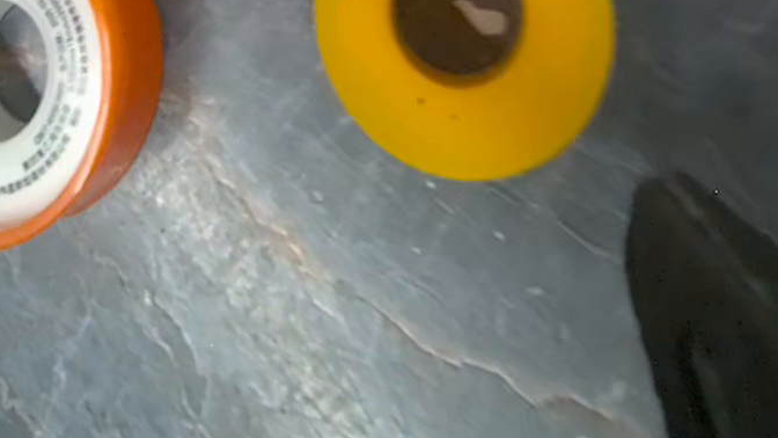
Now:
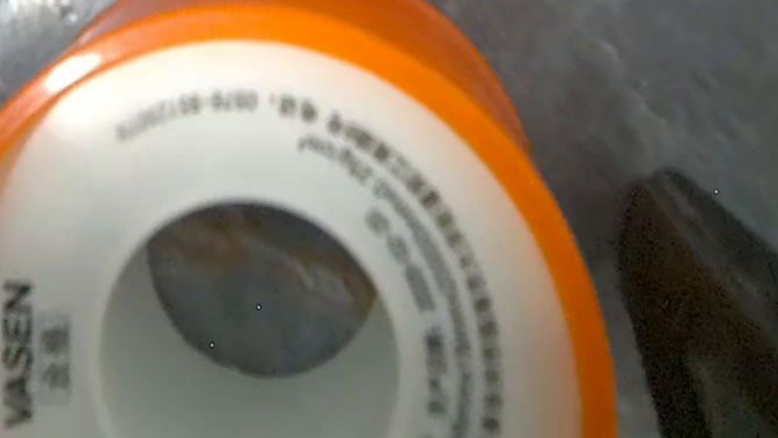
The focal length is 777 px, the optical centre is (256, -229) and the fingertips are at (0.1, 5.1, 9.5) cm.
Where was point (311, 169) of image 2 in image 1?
out of view
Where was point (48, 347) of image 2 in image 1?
out of view
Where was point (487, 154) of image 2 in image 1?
out of view
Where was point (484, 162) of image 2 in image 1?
out of view
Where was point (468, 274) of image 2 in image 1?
[69, 7]
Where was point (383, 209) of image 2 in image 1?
out of view
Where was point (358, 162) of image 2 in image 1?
out of view
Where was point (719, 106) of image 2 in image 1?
out of view
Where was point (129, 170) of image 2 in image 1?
out of view
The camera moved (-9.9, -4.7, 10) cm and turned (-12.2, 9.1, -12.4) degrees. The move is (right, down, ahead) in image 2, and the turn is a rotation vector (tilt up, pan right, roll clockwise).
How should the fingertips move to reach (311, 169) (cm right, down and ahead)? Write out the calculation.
Match in image 1: out of view, so can't triangulate
Depth ≈ 7.9 cm
Right of the camera ≈ 0.6 cm
Down from the camera ≈ 3.8 cm
From the fingertips = (right, down, depth) - fingertips = (0.6, 3.8, 7.9) - (0.1, 5.1, 9.5) = (0.5, -1.3, -1.6) cm
Between the fingers? no
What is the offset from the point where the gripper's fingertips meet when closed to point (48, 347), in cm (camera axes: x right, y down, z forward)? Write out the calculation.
Match in image 1: out of view, so can't triangulate
Depth ≈ 8.1 cm
Right of the camera ≈ -2.2 cm
Down from the camera ≈ 5.6 cm
From the fingertips = (right, down, depth) - fingertips = (-2.2, 5.6, 8.1) - (0.1, 5.1, 9.5) = (-2.3, 0.5, -1.4) cm
Between the fingers? maybe
